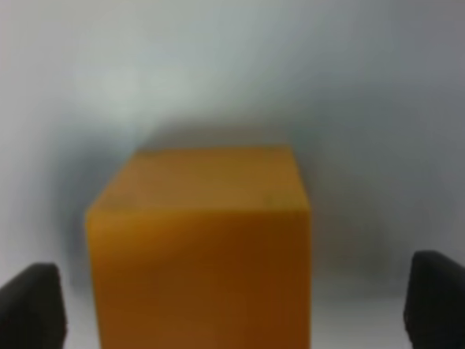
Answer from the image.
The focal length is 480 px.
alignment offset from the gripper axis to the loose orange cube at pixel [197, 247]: 0.2 inches to the left and 1.1 inches up.
